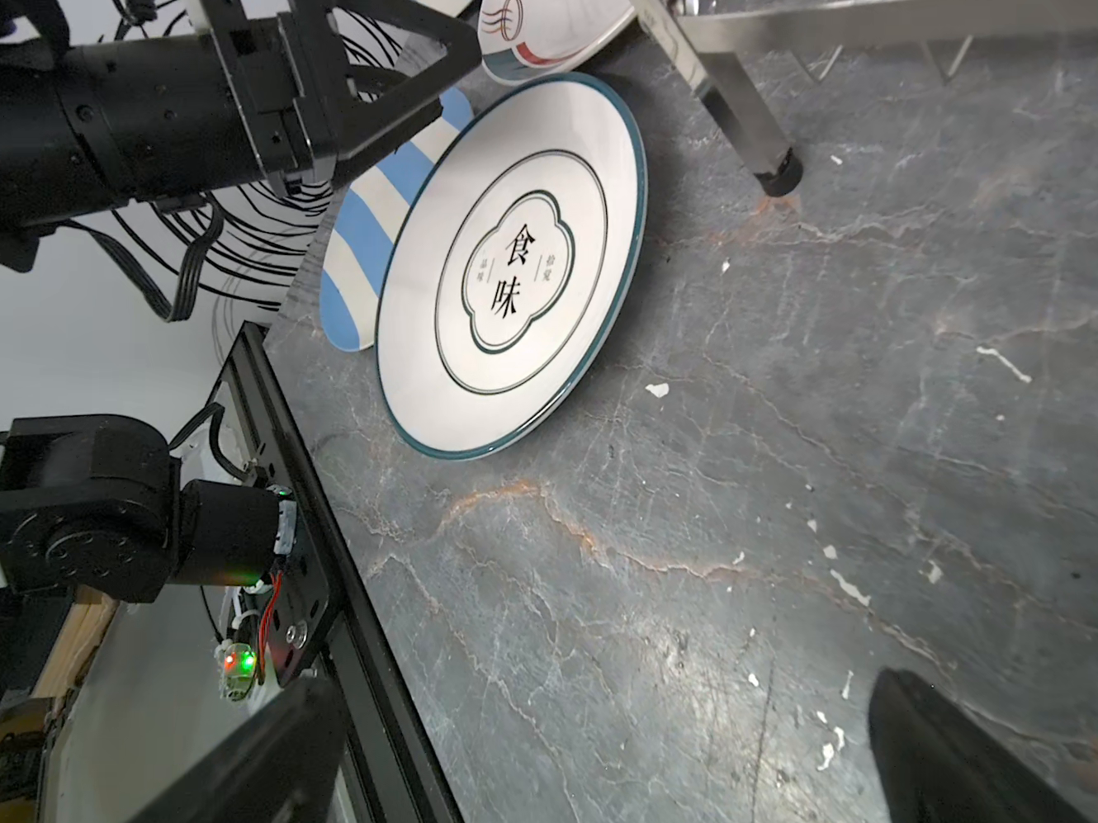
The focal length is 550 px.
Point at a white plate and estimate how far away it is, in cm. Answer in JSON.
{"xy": [513, 262], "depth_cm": 30.9}
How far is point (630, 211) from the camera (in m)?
0.240
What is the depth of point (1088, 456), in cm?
13.8
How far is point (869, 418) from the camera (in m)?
0.173
